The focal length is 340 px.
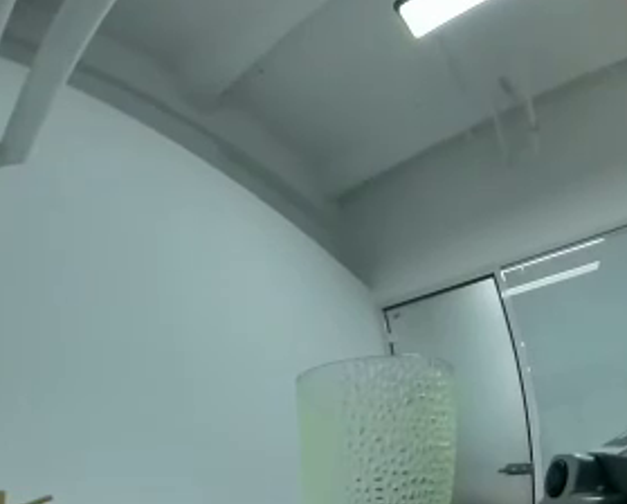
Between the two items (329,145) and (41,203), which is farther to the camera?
(329,145)

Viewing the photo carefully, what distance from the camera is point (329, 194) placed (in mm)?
3560

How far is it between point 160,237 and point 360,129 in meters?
2.29

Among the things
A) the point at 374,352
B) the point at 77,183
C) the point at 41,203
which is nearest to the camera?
the point at 41,203

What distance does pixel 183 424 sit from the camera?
88.6cm

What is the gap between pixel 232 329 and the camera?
1.29 meters

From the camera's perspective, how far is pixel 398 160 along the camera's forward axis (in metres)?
3.41

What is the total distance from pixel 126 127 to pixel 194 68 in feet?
3.11

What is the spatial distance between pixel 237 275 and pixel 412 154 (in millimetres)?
2437

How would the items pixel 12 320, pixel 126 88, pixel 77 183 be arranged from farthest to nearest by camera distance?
pixel 126 88, pixel 77 183, pixel 12 320

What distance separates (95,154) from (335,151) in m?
2.35

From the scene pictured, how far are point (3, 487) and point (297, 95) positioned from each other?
2.85 meters

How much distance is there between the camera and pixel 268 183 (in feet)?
8.67

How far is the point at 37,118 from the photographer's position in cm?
74.7

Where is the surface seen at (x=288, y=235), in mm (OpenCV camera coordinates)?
(-140, -99, 2105)

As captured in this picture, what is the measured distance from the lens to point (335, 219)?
344.9cm

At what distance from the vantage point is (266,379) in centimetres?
134.8

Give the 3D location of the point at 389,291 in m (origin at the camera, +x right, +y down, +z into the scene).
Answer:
(0.656, 0.315, 3.139)

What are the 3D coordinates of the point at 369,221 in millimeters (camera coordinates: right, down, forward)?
(514, -282, 3467)

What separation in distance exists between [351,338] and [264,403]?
1126mm

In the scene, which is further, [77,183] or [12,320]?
[77,183]

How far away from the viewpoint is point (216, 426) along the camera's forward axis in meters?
1.00

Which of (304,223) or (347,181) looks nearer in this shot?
(304,223)
